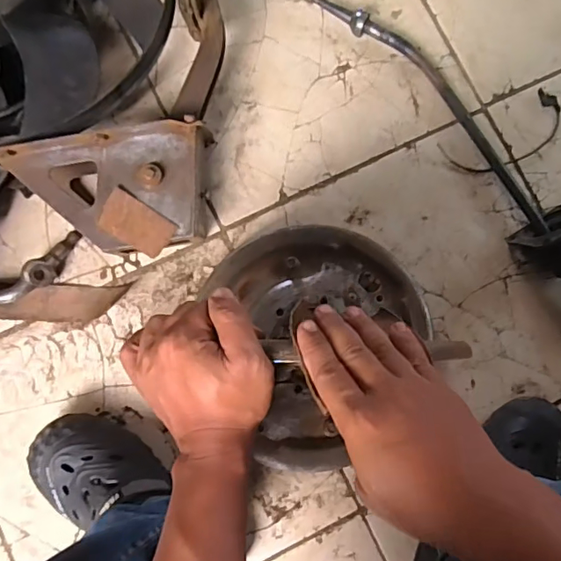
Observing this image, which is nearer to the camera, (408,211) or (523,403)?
(523,403)

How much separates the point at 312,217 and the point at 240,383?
0.40m

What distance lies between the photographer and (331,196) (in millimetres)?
687

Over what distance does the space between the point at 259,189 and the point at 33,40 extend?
0.964 ft

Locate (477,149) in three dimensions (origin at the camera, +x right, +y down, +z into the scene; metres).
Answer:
(0.270, -0.178, 0.673)

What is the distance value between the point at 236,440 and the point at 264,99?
527 mm

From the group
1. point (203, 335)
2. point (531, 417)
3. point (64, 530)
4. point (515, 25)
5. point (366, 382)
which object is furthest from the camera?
point (515, 25)

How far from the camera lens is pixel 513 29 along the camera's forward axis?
0.70 metres

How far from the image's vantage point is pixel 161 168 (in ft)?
2.09

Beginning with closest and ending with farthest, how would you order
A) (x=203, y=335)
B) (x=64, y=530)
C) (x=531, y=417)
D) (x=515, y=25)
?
(x=203, y=335) < (x=531, y=417) < (x=64, y=530) < (x=515, y=25)

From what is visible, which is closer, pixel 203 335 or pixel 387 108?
pixel 203 335

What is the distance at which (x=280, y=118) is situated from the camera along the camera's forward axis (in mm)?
712

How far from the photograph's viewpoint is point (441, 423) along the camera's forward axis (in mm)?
261

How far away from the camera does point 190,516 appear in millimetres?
291

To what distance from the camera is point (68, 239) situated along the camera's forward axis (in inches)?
27.18

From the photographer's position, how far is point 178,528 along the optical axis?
0.951 feet

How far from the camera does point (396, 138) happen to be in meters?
0.69

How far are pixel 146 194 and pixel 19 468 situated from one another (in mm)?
369

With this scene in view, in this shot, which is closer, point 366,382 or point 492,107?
point 366,382

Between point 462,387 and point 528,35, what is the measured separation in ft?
1.64

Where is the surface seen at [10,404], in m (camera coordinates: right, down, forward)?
(-0.332, 0.157, 0.670)

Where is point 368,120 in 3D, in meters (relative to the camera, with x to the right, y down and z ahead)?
(0.125, -0.217, 0.703)

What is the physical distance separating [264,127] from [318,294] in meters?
0.25
